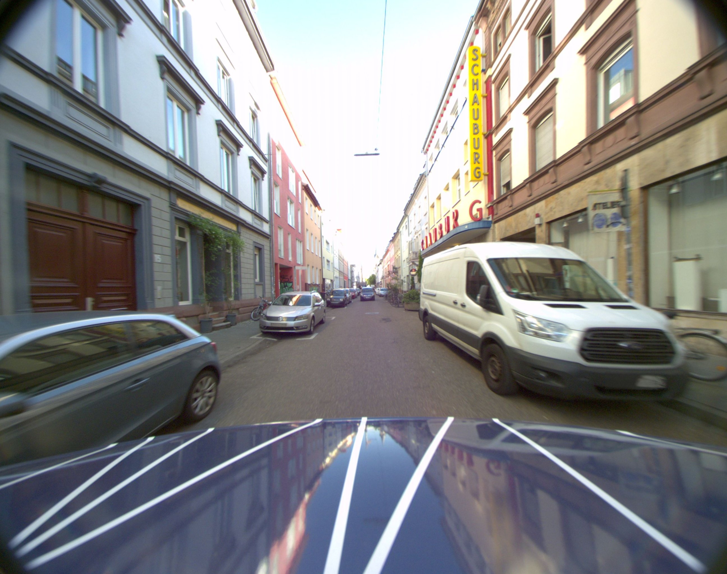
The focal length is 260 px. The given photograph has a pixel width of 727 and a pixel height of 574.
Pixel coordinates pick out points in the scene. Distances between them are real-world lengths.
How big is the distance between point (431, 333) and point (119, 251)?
8.15 meters

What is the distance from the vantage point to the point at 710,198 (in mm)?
5044

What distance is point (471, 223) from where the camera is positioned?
41.6 ft

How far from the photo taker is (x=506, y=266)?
163 inches

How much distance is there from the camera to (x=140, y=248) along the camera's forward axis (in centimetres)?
654

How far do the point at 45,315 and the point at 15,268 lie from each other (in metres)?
1.04

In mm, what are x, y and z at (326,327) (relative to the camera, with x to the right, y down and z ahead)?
(-1679, 1650, 11132)

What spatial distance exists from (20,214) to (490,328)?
7.99 meters

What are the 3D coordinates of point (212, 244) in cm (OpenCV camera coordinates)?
(-547, -163, 915)

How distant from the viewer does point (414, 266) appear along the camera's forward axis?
33.8m

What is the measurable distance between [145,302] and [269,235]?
924cm

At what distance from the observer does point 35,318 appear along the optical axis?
4.60 metres

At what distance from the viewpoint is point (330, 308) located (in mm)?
21334

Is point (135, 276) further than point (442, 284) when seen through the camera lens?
Yes

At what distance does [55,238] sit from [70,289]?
102 cm

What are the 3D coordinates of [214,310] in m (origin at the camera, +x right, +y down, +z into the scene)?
(-5.88, 0.82, 9.98)

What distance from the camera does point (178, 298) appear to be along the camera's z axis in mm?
8614

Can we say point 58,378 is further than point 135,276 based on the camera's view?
No

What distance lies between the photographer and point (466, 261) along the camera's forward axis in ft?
15.6

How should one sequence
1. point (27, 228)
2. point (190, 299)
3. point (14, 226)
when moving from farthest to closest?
point (190, 299) → point (27, 228) → point (14, 226)

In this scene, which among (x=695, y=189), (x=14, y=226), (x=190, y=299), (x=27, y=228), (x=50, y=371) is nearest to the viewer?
(x=50, y=371)

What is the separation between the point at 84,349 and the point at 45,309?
4547 mm

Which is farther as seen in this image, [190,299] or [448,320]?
[190,299]
